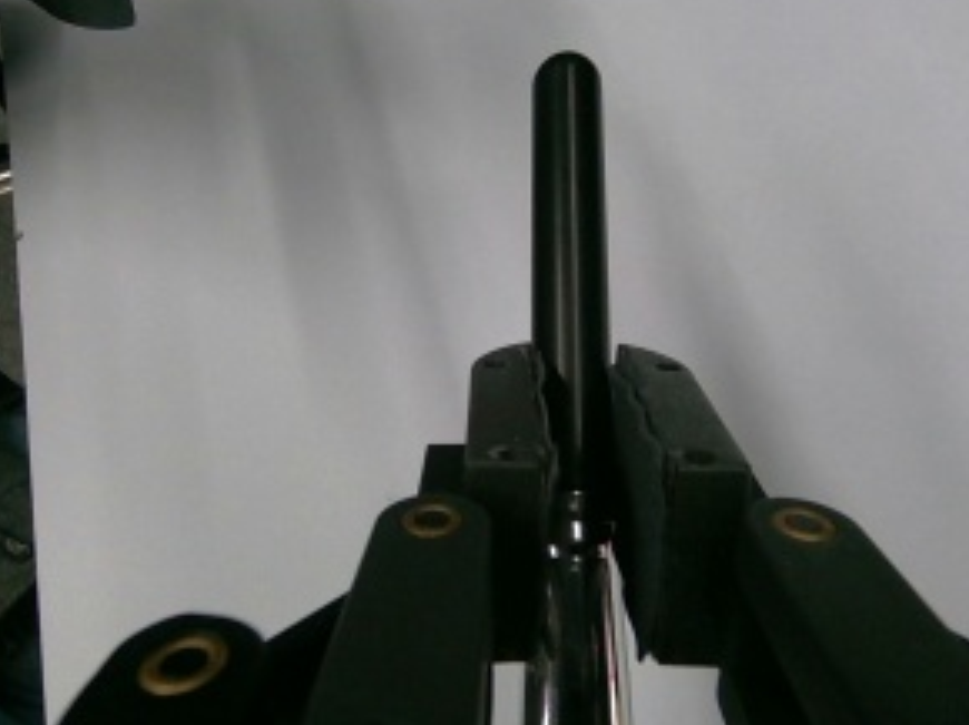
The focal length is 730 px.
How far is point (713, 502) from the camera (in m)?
0.07
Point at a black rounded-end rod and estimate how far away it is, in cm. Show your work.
Position in the image: (566, 275)
Endpoints: (560, 54), (576, 488)
Apparent span = √((576 - 560)² + (488 - 54)²) = 434 px
Actual span ≈ 5.9 cm
Depth = focal length × actual span / apparent span = 730 × 5.9 / 434 = 9.9 cm
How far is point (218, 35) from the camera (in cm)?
26.5
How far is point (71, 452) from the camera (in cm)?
21.0
